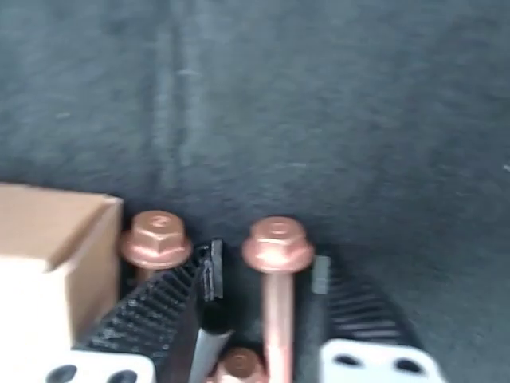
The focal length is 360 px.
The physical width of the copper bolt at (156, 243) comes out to 1.8 cm.
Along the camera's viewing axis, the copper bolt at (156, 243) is 9.8 cm out.
